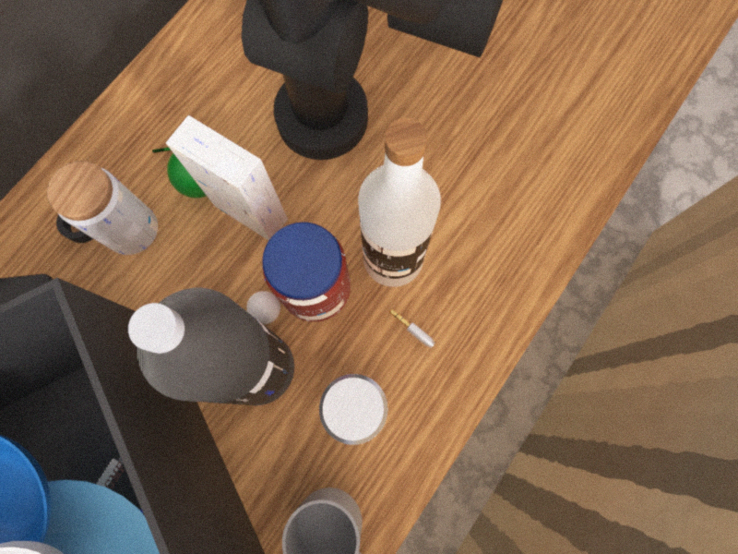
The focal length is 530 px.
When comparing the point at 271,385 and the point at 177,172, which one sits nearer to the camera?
the point at 271,385

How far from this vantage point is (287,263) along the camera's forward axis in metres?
0.538

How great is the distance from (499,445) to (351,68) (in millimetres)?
1059

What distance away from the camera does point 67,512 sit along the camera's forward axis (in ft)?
1.660

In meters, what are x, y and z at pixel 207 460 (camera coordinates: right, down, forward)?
(-0.171, 0.193, 0.561)

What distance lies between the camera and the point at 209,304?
0.396m

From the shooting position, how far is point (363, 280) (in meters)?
0.663

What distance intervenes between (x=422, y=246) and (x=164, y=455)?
1.001 ft

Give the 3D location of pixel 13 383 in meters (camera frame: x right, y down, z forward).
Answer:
(-0.386, 0.116, 0.577)

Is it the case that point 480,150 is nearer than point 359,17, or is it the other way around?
point 359,17

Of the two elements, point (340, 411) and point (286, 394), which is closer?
point (340, 411)

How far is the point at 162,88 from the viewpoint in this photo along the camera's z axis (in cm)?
73.6

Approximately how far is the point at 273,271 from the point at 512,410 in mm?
1006

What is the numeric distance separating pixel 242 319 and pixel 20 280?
1.370 feet

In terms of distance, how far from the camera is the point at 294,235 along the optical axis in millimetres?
545

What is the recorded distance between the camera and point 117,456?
1.924 feet

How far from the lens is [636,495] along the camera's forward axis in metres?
0.706
